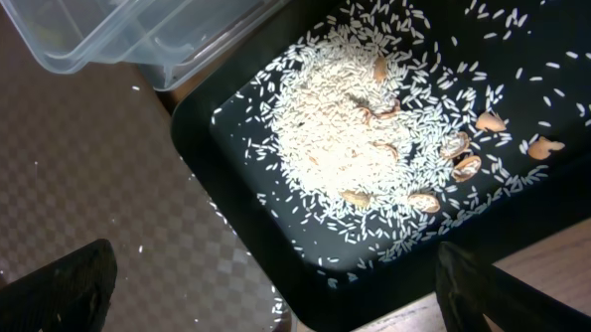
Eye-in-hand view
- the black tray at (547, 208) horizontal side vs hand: Right
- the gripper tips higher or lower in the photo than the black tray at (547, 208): Lower
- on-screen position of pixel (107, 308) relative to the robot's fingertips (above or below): Below
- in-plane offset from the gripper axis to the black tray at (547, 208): 16cm right / 3cm down
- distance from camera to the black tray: 18cm
